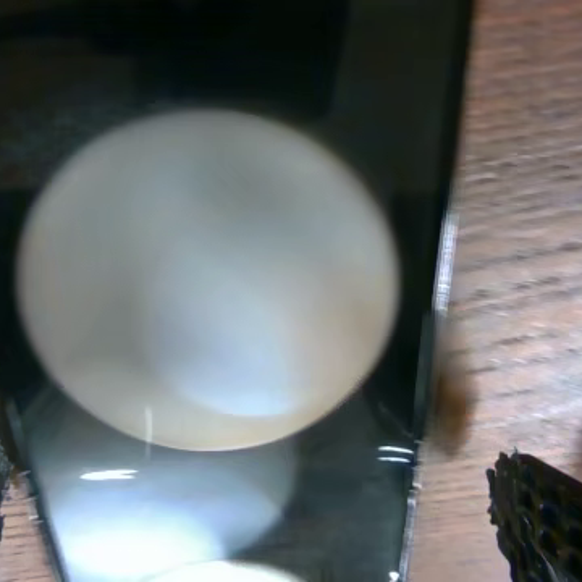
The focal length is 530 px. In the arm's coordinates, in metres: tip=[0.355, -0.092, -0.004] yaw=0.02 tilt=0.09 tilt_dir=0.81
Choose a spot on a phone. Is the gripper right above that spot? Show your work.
Phone: pixel (29, 73)
Where the gripper would land: (252, 461)
Error right in the picture ≈ -0.031 m
Error up in the picture ≈ 0.068 m
Picture right, in the arm's axes = (cos(yaw), sin(yaw)) = (cos(0.02), sin(0.02)) = (1.000, 0.020)
Picture up, in the arm's axes = (-sin(yaw), cos(yaw)) = (-0.020, 1.000)
Move = error right × picture right + error up × picture up = -0.031 × (1.000, 0.020) + 0.068 × (-0.020, 1.000) = (-0.032, 0.067) m
Goal = tip + move = (0.355, -0.092) + (-0.032, 0.067) = (0.323, -0.025) m
Length of the move = √((-0.032)² + 0.067²) = 0.074 m
Lined up (within 0.02 m)? 0.074 ≥ 0.02, so no
